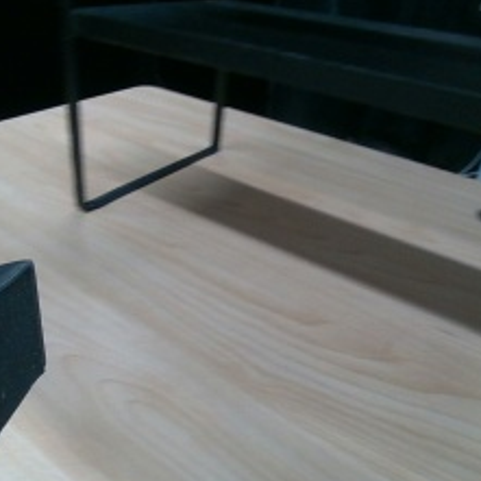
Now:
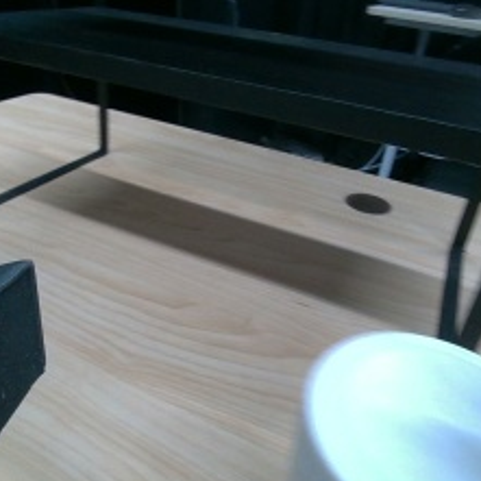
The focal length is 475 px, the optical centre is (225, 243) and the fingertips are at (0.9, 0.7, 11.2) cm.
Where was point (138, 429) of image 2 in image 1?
[283, 461]
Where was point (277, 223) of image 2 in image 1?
[406, 237]
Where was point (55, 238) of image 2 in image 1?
[176, 237]
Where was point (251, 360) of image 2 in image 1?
[397, 392]
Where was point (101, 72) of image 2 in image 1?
[256, 67]
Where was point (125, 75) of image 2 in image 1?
[281, 70]
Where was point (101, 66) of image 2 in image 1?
[257, 60]
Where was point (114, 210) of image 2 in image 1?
[231, 211]
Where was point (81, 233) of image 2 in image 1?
[201, 235]
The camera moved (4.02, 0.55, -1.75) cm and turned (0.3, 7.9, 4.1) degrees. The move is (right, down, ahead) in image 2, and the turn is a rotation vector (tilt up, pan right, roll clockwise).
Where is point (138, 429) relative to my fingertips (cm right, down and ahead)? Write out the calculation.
In image 1: (283, 461)
Lens distortion: small
Without the rotation = (283, 461) rotated by (-0.3, -7.9, -4.1) degrees = (233, 460)
Parallax in x = 233 - 138 = 95 px
Pixels from centre = 233 - 225 = 8 px
Depth = (focal length * move right - pixels from centre * move ahead) / parallax = (475 * 4.02 - 8 * (-1.75)) / 95 = (1909.5 - (-14)) / 95 = 1923.5 / 95 = 20.2 cm
Right of the camera = (x - centre x) * depth / focal length = (138 - 225) * 20.2 / 475 = -3.7 cm
Down from the camera = (y - centre y) * depth / focal length = (429 - 243) * 20.2 / 475 = 7.9 cm
Offset = (right, down, depth) - fingertips = (-3.7, 7.9, 20.2) - (0.9, 0.7, 11.2) = (-4.6, 7.2, 9.0) cm
Between the fingers? no
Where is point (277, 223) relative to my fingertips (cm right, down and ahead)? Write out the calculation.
In image 1: (406, 237)
Lens distortion: small
Without the rotation = (406, 237) rotated by (-0.3, -7.9, -4.1) degrees = (334, 230)
Parallax in x = 334 - 277 = 57 px
Pixels from centre = 334 - 225 = 109 px
Depth = (focal length * move right - pixels from centre * move ahead) / parallax = (475 * 4.02 - 109 * (-1.75)) / 57 = (1909.5 - (-190.75)) / 57 = 2100.25 / 57 = 36.8 cm
Right of the camera = (x - centre x) * depth / focal length = (277 - 225) * 36.8 / 475 = 4.0 cm
Down from the camera = (y - centre y) * depth / focal length = (223 - 243) * 36.8 / 475 = -1.5 cm
Offset = (right, down, depth) - fingertips = (4.0, -1.5, 36.8) - (0.9, 0.7, 11.2) = (3.1, -2.2, 25.6) cm
Between the fingers? no
